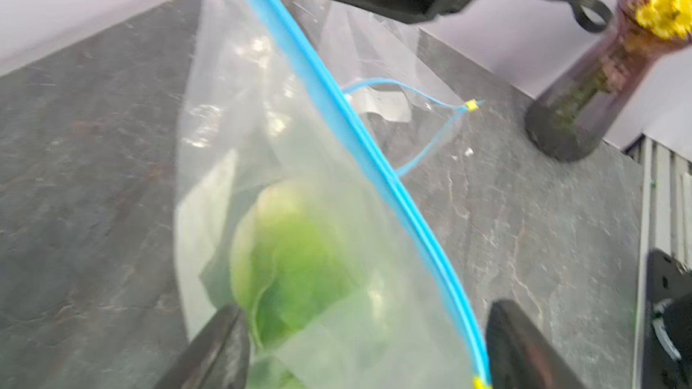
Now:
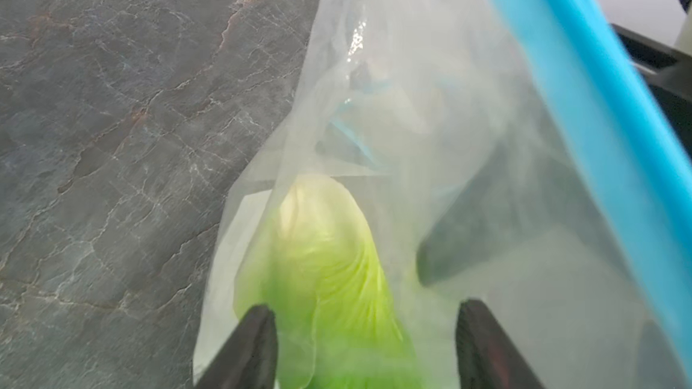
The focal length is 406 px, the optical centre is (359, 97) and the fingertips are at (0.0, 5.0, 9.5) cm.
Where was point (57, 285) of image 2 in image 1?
[112, 298]
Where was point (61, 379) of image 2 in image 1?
[122, 359]
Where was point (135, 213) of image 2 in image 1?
[160, 240]
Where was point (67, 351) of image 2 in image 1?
[124, 340]
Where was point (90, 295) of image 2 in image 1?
[135, 301]
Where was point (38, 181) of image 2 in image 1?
[90, 231]
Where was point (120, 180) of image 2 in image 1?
[147, 220]
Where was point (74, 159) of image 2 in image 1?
[112, 212]
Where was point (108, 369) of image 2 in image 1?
[154, 349]
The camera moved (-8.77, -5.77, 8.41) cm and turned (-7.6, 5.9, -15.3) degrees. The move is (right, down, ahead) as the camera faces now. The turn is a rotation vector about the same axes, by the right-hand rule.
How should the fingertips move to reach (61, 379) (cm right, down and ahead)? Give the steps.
Same point in image 1: (122, 359)
Lens distortion: small
With the camera's turn undone = (122, 359) rotated by (7.6, -5.9, 15.3) degrees = (24, 229)
Disparity in y = 229 - 379 = -150 px
Pixels from centre = 229 - 97 = 132 px
Depth = (focal length * move down - pixels from centre * move ahead) / disparity = (406 * (-5.77) - 132 * 8.41) / (-150) = (-2342.62 - 1110.12) / (-150) = -3452.74 / (-150) = 23.0 cm
Right of the camera ≈ -17.0 cm
Down from the camera ≈ 15.0 cm
From the fingertips = (right, down, depth) - fingertips = (-17.0, 15.0, 23.0) - (0.0, 5.0, 9.5) = (-17.0, 10.0, 13.5) cm
Between the fingers? no
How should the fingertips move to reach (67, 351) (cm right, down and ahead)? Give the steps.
Same point in image 1: (124, 340)
Lens distortion: small
With the camera's turn undone = (124, 340) rotated by (7.6, -5.9, 15.3) degrees = (30, 212)
Disparity in y = 212 - 351 = -139 px
Pixels from centre = 212 - 97 = 115 px
Depth = (focal length * move down - pixels from centre * move ahead) / disparity = (406 * (-5.77) - 115 * 8.41) / (-139) = (-2342.62 - 967.15) / (-139) = -3309.77 / (-139) = 23.8 cm
Right of the camera ≈ -17.2 cm
Down from the camera ≈ 14.0 cm
From the fingertips = (right, down, depth) - fingertips = (-17.2, 14.0, 23.8) - (0.0, 5.0, 9.5) = (-17.2, 9.0, 14.3) cm
Between the fingers? no
